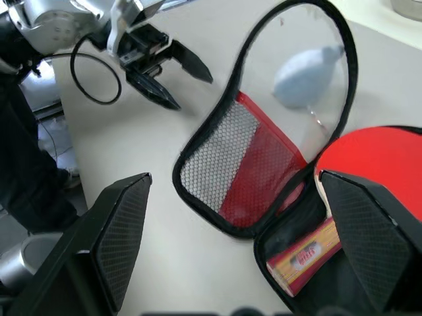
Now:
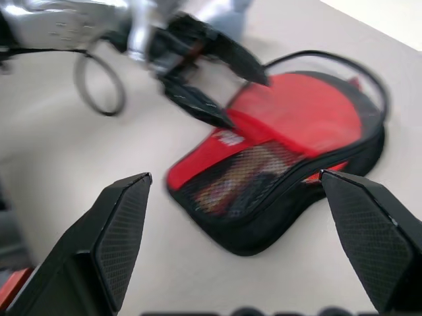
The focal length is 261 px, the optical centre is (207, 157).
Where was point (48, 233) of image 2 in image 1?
hidden
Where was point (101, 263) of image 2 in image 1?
on the gripper
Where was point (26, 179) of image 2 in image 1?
hidden
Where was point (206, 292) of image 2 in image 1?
out of view
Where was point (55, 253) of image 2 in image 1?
on the gripper
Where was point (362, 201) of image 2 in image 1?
on the gripper
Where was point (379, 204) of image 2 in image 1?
on the gripper
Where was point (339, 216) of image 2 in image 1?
on the gripper
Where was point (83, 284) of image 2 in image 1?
on the gripper
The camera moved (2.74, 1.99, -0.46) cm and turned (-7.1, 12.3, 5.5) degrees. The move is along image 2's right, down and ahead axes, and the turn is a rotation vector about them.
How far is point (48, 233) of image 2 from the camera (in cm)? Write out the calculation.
Same point in image 1: hidden, so can't triangulate
Depth by eye: about 25.6 cm
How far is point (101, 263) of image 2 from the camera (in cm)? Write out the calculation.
Same point in image 1: it moves with the camera, so can't triangulate
Depth by eye: about 6.1 cm
